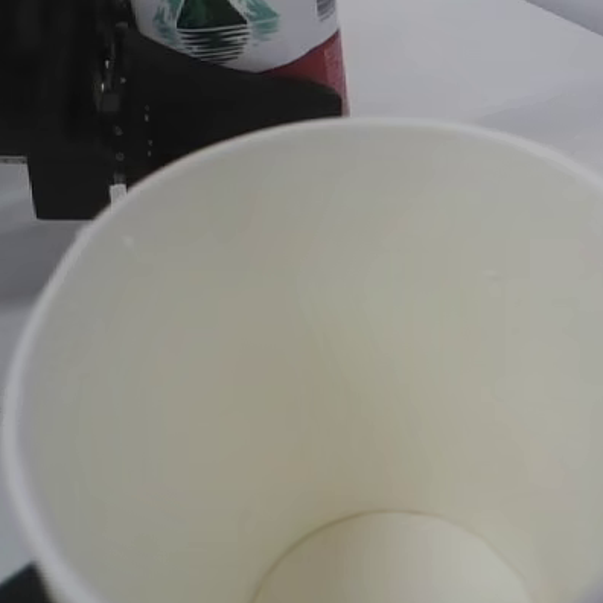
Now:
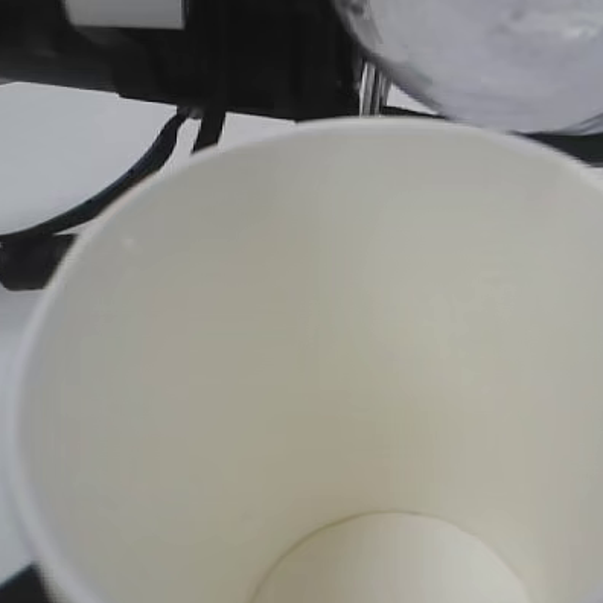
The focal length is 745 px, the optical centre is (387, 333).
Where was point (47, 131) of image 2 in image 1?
out of view
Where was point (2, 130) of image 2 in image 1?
out of view
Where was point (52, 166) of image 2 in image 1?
out of view
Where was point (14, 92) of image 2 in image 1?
out of view
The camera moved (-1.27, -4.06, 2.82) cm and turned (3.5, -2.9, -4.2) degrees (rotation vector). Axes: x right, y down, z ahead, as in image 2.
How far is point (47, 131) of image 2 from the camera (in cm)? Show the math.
Match in image 1: out of view, so can't triangulate
Depth ≈ 52.8 cm
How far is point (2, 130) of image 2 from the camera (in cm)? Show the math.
Match in image 1: out of view, so can't triangulate
Depth ≈ 53.7 cm
